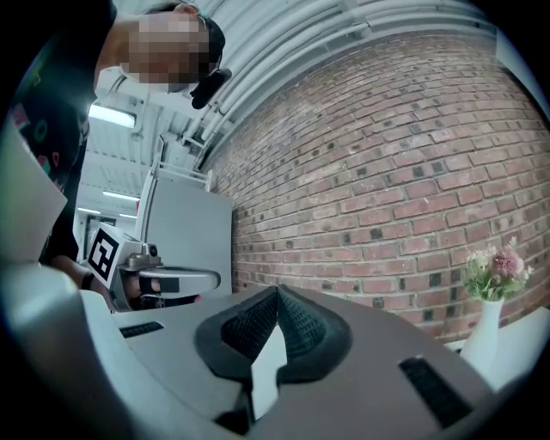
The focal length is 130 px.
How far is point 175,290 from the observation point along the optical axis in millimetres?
127

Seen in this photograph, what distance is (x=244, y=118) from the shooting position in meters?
1.29

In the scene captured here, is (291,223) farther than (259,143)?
No

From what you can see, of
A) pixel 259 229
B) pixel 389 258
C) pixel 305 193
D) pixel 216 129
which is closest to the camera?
pixel 389 258

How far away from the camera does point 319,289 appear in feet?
1.61

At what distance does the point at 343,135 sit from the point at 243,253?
89.3 centimetres

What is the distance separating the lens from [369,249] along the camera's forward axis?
1.306ft

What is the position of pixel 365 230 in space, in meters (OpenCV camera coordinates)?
(0.317, 0.039, 0.415)

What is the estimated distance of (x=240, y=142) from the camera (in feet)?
3.93

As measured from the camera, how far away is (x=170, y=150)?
156.7cm

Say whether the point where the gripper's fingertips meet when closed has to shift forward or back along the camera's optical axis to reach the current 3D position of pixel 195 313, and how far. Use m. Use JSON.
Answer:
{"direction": "back", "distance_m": 0.052}

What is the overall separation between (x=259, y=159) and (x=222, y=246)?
668 millimetres

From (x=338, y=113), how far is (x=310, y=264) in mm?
768

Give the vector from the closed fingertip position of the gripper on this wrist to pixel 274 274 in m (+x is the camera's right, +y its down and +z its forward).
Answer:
(-0.007, 0.234, 0.548)

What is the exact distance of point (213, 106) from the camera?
3.423 feet

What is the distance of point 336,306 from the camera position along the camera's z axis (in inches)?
2.71

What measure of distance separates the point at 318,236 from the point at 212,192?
4.324ft

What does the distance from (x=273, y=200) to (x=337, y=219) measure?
0.38 meters

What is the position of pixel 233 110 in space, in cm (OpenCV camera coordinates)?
(-45.7, -114.3, 108.7)

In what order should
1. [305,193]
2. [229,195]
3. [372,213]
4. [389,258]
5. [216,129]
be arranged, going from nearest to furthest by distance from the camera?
[389,258] < [372,213] < [305,193] < [229,195] < [216,129]

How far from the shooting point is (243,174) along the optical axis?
1.02m

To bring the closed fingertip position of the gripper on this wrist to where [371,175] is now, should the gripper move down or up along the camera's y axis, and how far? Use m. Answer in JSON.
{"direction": "up", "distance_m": 0.222}

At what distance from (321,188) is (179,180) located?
4.829 ft

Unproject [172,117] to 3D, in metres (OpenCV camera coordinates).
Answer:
(-1.553, -1.523, 1.313)

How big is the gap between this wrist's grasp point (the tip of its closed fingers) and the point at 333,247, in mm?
447

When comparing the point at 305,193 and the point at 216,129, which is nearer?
the point at 305,193

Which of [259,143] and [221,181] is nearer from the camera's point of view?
[259,143]
